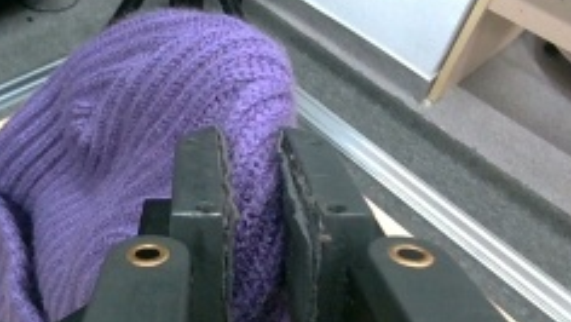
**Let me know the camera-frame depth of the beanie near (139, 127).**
approx. 0.14 m

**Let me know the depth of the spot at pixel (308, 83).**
approx. 1.55 m

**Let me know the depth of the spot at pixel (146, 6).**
approx. 1.68 m

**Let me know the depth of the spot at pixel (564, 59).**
approx. 1.81 m

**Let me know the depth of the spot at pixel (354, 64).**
approx. 1.63 m

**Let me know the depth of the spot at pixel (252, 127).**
approx. 0.11 m

